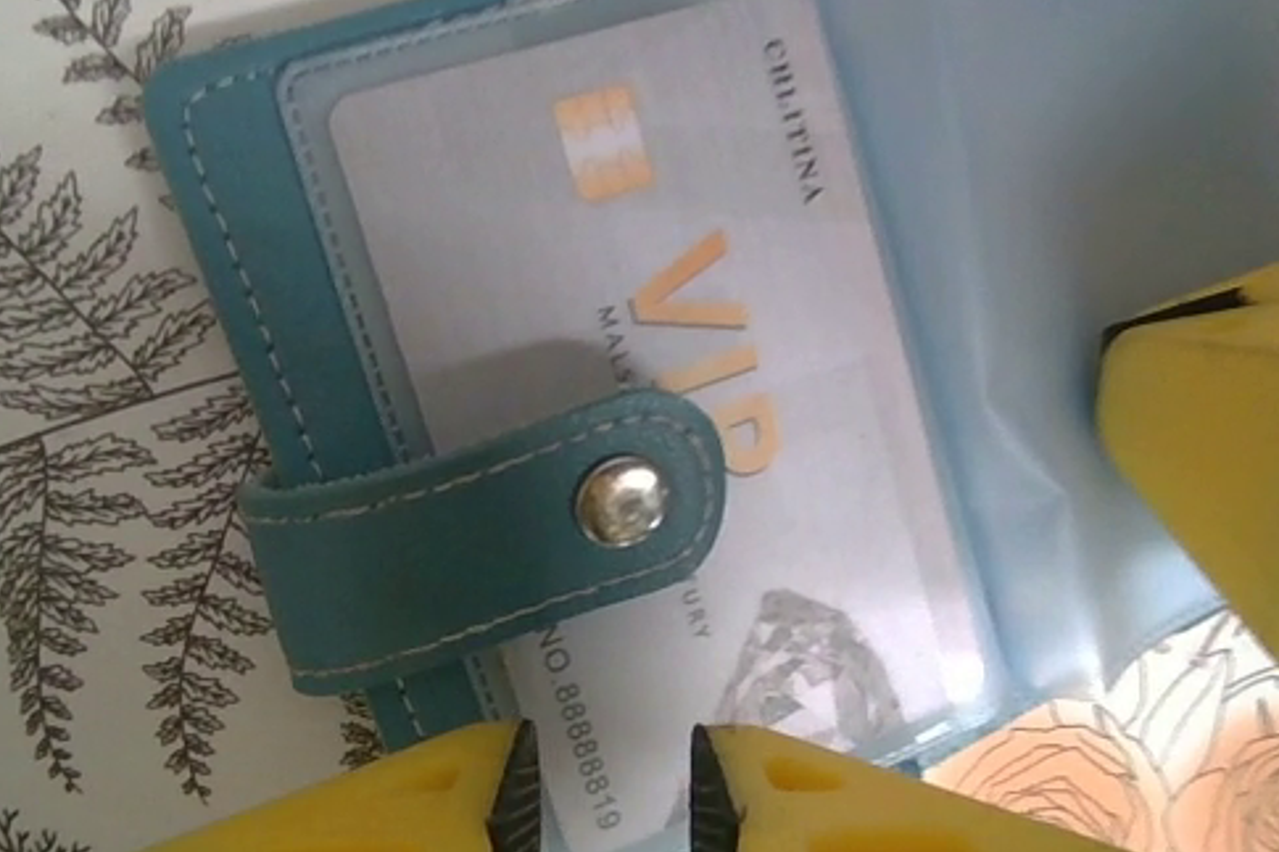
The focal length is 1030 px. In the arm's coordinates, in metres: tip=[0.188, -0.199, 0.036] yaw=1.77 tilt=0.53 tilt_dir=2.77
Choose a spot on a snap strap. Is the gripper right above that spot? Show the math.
Snap strap: at (481, 539)
Going straight down, the gripper lands at: (567, 715)
Error right in the image ≈ -0.010 m
Error up in the image ≈ 0.020 m
Image right, in the arm's axes = (cos(yaw), sin(yaw)) = (cos(1.77), sin(1.77)) = (-0.198, 0.980)
Image up, in the arm's axes = (-sin(yaw), cos(yaw)) = (-0.980, -0.198)
Move = error right × image right + error up × image up = -0.010 × (-0.198, 0.980) + 0.020 × (-0.980, -0.198) = (-0.018, -0.014) m
Target = tip + move = (0.188, -0.199) + (-0.018, -0.014) = (0.170, -0.213) m
Distance to move = √((-0.018)² + (-0.014)²) = 0.023 m
Lined up (within 0.02 m)? 0.023 ≥ 0.02, so no
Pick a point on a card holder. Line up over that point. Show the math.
Card holder: at (246, 265)
Going straight down, the gripper lands at: (567, 715)
Error right in the image ≈ -0.031 m
Error up in the image ≈ 0.048 m
Image right, in the arm's axes = (cos(yaw), sin(yaw)) = (cos(1.77), sin(1.77)) = (-0.198, 0.980)
Image up, in the arm's axes = (-sin(yaw), cos(yaw)) = (-0.980, -0.198)
Move = error right × image right + error up × image up = -0.031 × (-0.198, 0.980) + 0.048 × (-0.980, -0.198) = (-0.041, -0.040) m
Target = tip + move = (0.188, -0.199) + (-0.041, -0.040) = (0.147, -0.239) m
Distance to move = √((-0.041)² + (-0.040)²) = 0.057 m
Lined up before moving (within 0.02 m)? 0.057 ≥ 0.02, so no
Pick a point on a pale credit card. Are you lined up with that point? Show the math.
Pale credit card: at (642, 338)
Going straight down, the gripper lands at: (567, 715)
Error right in the image ≈ 0.009 m
Error up in the image ≈ 0.040 m
Image right, in the arm's axes = (cos(yaw), sin(yaw)) = (cos(1.77), sin(1.77)) = (-0.198, 0.980)
Image up, in the arm's axes = (-sin(yaw), cos(yaw)) = (-0.980, -0.198)
Move = error right × image right + error up × image up = 0.009 × (-0.198, 0.980) + 0.040 × (-0.980, -0.198) = (-0.041, 0.001) m
Target = tip + move = (0.188, -0.199) + (-0.041, 0.001) = (0.147, -0.198) m
Distance to move = √((-0.041)² + 0.001²) = 0.041 m
Lined up (within 0.02 m)? 0.041 ≥ 0.02, so no
